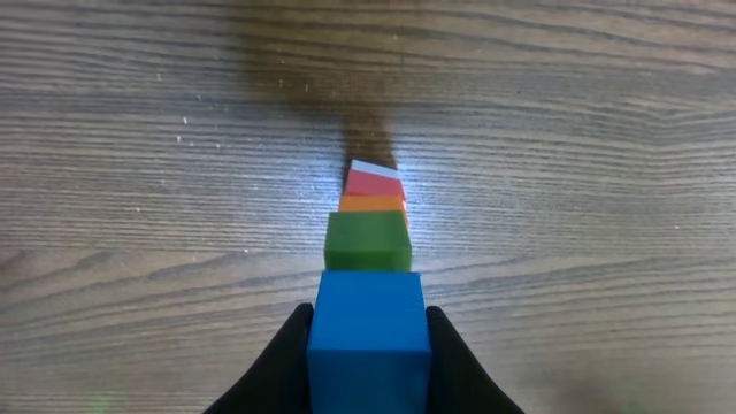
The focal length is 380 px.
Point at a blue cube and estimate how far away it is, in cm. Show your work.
Position in the image: (369, 351)
Opposite edges: (308, 342), (429, 342)
Span in pixels = 429 - 308 = 121 px
Actual span ≈ 2.6 cm
Distance from the camera = focal length * actual span / span in pixels = 380 * 2.6 / 121 = 8.2 cm
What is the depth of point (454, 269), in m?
0.235
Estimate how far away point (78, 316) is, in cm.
24.2
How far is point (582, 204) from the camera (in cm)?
21.9
